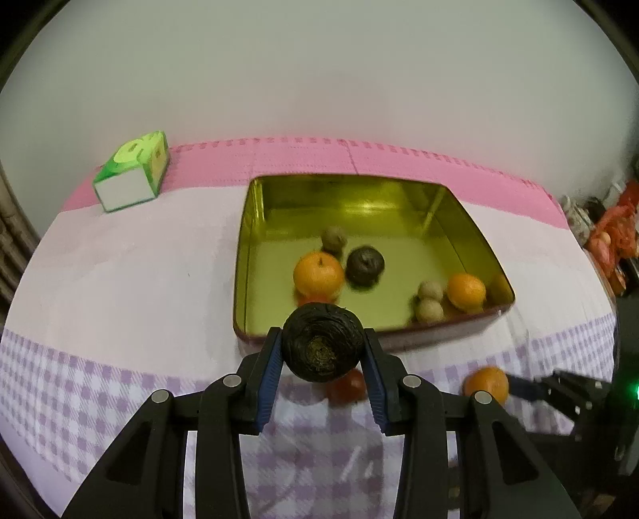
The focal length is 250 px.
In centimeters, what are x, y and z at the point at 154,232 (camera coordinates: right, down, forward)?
(-19.8, -4.5, 24.5)

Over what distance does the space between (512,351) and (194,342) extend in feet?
1.01

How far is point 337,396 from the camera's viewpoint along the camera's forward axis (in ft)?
0.48

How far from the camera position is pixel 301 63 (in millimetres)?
298

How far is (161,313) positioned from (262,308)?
96 mm

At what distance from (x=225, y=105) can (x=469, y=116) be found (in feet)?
1.57

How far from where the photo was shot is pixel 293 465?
0.13 metres

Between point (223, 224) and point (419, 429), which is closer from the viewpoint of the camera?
point (419, 429)

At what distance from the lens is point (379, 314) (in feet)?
0.69

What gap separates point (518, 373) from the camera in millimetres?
174

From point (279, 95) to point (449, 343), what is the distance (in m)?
0.44

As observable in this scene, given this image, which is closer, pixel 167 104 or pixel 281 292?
pixel 281 292

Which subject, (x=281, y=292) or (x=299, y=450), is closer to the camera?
(x=299, y=450)

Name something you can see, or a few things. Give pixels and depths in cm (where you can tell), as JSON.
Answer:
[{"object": "tin", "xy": [244, 280]}, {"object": "dark wrinkled fruit", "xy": [322, 346], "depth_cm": 10.4}]

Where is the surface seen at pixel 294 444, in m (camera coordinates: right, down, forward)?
(-0.017, 0.121, 0.139)

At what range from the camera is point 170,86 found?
0.29 metres

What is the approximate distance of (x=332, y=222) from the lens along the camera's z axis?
0.28 metres

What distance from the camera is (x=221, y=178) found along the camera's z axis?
1.042ft
